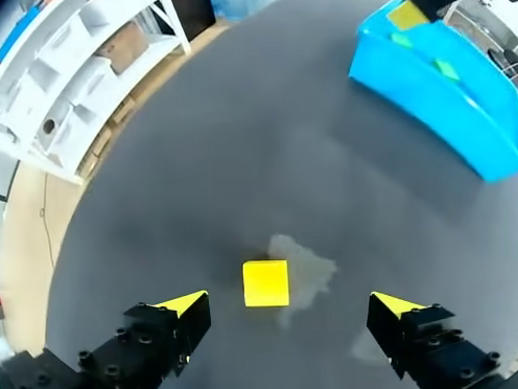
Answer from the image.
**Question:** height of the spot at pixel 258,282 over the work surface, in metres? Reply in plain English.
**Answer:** Its height is 0.029 m.

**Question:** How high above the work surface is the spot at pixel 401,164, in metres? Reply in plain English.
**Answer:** Its height is 0.000 m.

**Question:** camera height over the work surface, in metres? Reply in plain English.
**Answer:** It's 0.178 m up.

